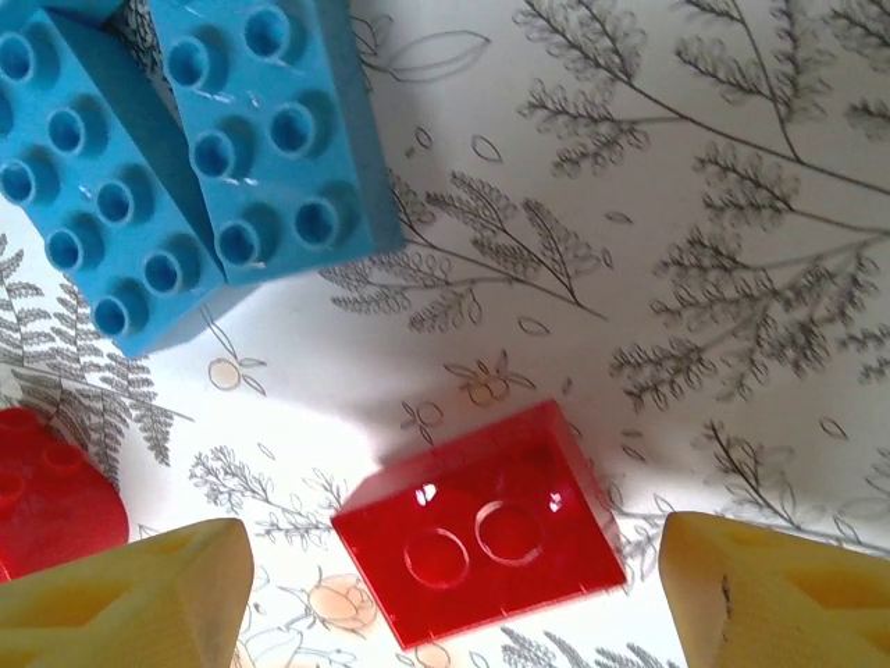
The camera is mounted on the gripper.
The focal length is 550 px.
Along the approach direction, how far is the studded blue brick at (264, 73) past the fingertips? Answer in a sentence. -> Along where the gripper points, the separation between its tips and the studded blue brick at (264, 73) is 3.6 centimetres.
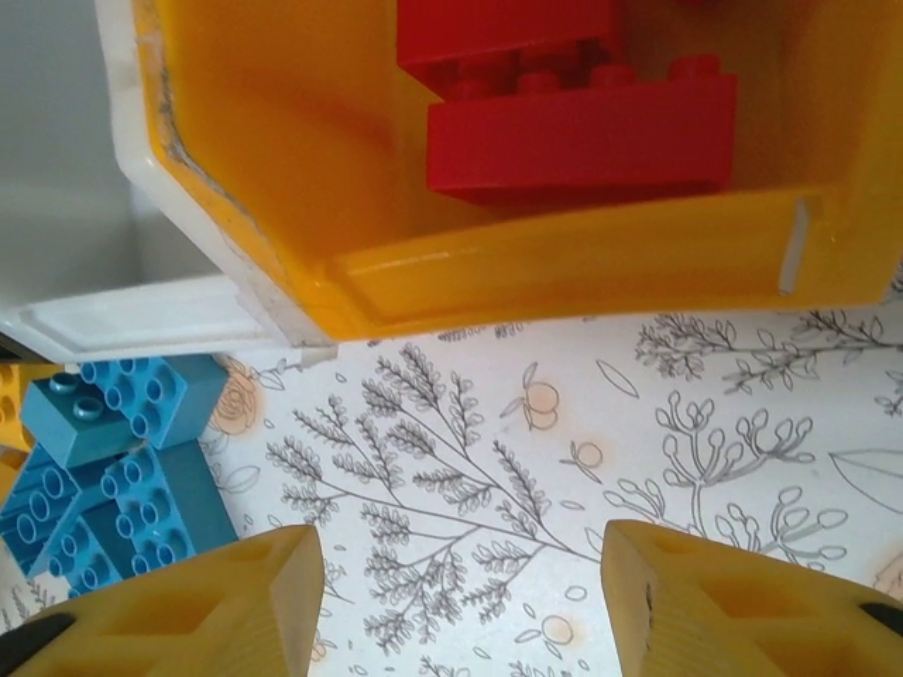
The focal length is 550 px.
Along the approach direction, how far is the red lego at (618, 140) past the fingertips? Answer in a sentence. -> Along where the gripper points, the separation between its tips and the red lego at (618, 140) is 4.5 centimetres.
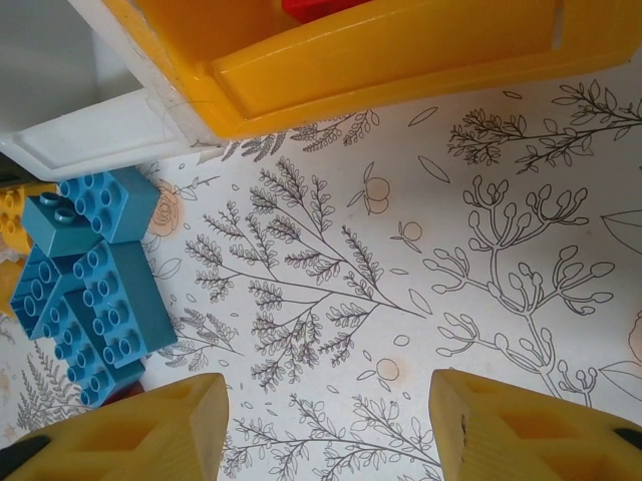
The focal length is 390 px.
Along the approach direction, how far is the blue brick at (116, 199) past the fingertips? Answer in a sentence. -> Along where the gripper points, the separation between its tips and the blue brick at (116, 199) is 11.2 centimetres.
